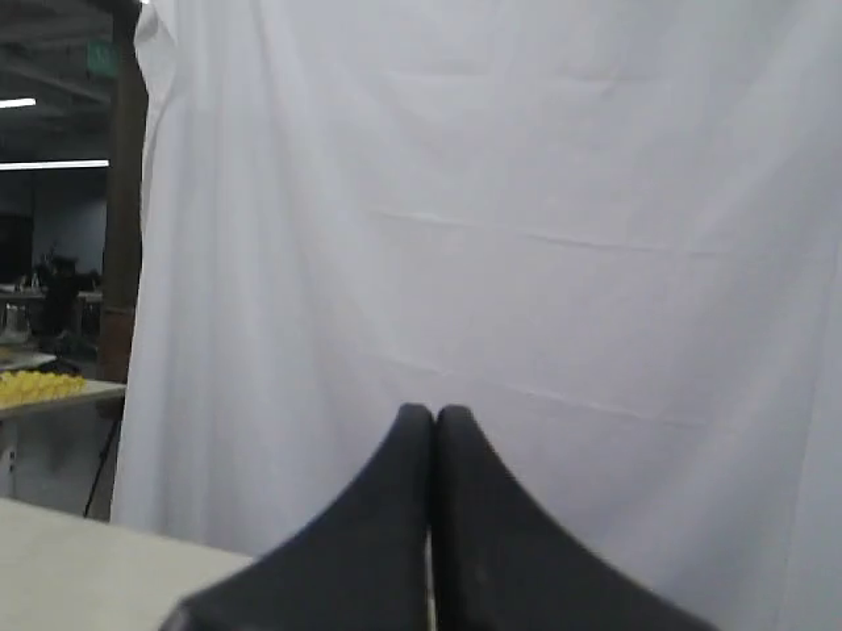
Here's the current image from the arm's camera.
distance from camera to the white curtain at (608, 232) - 102.2cm
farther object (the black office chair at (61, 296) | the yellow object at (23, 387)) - The black office chair
